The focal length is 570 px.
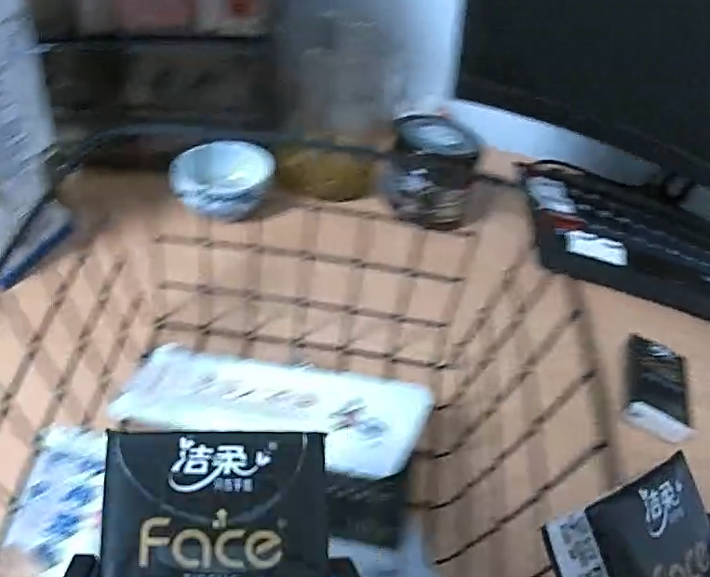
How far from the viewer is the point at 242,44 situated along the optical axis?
1.156ft

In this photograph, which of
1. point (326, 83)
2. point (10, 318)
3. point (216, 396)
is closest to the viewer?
point (216, 396)

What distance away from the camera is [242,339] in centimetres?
31.5

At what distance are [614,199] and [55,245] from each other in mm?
439

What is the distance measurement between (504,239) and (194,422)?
28.6 centimetres

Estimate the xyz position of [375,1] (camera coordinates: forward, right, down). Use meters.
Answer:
(0.462, 0.032, -0.252)

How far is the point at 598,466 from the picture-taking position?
29.9 cm

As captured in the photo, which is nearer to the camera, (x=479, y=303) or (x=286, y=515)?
(x=286, y=515)

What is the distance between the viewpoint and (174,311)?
322 mm

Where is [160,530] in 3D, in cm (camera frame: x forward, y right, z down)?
(9.6, -3.6, 4.5)

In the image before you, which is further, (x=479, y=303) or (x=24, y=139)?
(x=479, y=303)

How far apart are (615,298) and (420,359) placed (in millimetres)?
190

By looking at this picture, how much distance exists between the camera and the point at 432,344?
338 millimetres

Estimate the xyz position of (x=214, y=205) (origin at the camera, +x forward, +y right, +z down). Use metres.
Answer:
(0.370, -0.090, -0.056)

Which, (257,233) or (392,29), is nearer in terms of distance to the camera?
(257,233)

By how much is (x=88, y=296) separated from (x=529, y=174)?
349 millimetres

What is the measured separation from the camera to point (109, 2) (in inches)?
12.93

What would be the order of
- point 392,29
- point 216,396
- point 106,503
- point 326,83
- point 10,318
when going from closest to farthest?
point 106,503 < point 216,396 < point 10,318 < point 326,83 < point 392,29

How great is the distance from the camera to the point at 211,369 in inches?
10.29

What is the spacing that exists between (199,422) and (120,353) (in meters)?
0.09

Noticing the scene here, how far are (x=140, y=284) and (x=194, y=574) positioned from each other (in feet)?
0.88

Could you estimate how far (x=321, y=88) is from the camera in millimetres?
365

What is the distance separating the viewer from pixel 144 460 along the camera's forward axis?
10.3 cm
